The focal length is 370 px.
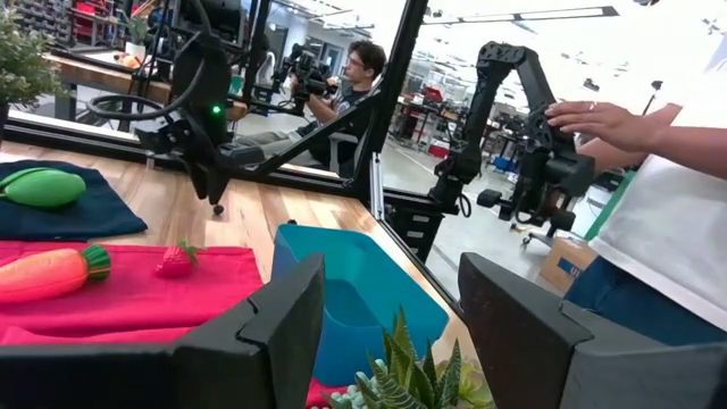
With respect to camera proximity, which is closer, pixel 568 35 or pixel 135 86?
pixel 135 86

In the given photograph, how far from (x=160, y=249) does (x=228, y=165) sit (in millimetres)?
126

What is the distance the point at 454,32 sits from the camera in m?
4.206

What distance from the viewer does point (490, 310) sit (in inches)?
3.40

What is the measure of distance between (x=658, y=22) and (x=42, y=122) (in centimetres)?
447.3

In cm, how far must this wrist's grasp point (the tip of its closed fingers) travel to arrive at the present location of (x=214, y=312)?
29.3

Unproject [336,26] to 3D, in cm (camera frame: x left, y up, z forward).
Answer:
(29.8, 187.2, 378.6)

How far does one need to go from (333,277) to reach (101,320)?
255mm

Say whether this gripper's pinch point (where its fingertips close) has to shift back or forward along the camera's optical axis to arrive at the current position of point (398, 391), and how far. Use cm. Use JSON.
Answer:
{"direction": "forward", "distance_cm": 8.5}

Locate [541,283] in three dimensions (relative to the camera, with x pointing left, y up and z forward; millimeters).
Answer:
(-1519, -652, 3169)

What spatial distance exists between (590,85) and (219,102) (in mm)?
4249

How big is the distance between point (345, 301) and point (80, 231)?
309 mm

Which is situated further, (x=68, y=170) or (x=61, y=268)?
(x=68, y=170)

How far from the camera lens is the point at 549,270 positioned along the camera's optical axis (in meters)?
3.228

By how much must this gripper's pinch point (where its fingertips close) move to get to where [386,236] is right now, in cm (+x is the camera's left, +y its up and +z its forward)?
(-2.9, -3.5, 57.8)

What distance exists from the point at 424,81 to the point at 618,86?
6.549ft

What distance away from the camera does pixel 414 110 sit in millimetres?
4400

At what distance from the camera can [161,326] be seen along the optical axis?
0.315 meters

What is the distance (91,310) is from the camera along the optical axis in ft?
1.020

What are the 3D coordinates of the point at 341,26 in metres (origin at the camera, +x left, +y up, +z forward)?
(0.250, 1.867, 3.776)

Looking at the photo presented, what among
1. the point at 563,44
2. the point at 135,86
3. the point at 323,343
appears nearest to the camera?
the point at 323,343

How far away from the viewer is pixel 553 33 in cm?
376.8

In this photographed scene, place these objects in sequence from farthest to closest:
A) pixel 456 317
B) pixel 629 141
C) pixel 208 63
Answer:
pixel 629 141, pixel 456 317, pixel 208 63

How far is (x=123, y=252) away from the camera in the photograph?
0.401m

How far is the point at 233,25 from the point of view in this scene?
0.444 m

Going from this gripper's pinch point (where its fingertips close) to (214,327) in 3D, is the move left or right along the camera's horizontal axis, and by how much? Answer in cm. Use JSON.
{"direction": "left", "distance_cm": 3.6}

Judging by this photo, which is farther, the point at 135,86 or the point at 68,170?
the point at 135,86
